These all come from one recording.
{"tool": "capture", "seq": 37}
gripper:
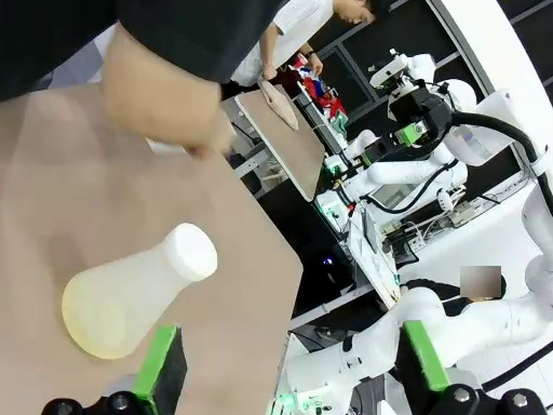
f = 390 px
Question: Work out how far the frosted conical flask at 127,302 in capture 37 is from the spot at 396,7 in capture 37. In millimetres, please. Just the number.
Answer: 4948

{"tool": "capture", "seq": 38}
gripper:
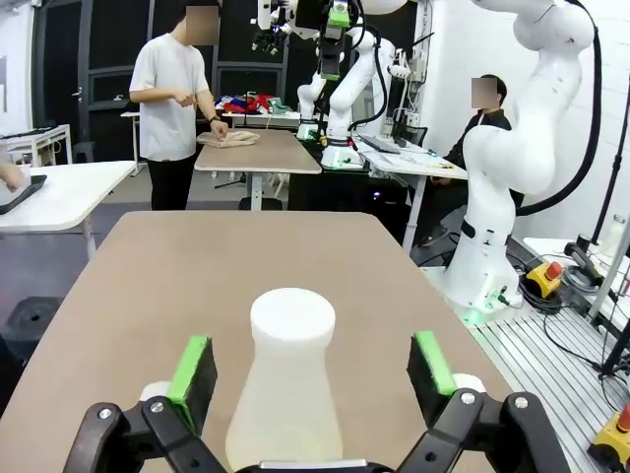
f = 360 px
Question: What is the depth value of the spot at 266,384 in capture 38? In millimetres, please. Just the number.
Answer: 214

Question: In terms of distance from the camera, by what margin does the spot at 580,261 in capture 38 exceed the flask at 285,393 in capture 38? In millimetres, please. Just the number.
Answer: 625

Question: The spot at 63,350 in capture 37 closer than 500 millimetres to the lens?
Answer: yes

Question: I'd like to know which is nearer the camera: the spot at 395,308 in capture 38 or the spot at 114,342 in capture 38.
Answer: spot at 114,342 in capture 38

